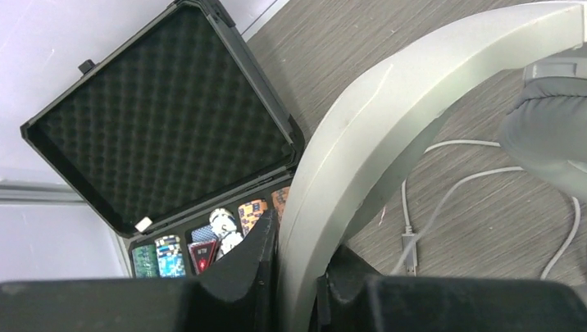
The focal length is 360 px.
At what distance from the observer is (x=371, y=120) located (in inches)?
3.37

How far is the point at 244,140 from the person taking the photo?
1.423 ft

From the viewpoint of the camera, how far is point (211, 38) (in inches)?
14.81

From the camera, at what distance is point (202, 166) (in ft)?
1.534

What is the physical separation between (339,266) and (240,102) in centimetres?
34.7

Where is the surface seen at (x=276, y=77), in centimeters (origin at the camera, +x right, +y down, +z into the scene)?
(-2.4, -12.6, 51.1)

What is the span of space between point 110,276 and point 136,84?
0.426 meters

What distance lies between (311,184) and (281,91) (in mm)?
426

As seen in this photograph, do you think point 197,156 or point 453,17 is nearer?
point 453,17

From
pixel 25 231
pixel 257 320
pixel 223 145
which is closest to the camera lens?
pixel 257 320

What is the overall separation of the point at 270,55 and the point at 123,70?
20.1 cm

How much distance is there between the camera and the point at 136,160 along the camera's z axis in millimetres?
487

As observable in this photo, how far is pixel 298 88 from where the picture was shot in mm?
491

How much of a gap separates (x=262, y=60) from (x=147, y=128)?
0.624 feet

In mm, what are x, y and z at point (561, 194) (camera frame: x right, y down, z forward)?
(258, 28, 333)

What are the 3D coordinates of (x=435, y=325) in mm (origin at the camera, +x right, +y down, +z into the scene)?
(13, 14, 30)

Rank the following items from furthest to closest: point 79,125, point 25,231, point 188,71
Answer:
1. point 25,231
2. point 79,125
3. point 188,71

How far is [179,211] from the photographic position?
1.639ft

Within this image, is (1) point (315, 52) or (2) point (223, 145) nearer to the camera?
(2) point (223, 145)

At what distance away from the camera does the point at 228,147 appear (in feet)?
1.458

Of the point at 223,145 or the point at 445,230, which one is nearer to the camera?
the point at 445,230

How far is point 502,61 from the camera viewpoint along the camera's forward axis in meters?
0.078

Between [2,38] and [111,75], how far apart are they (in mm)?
125
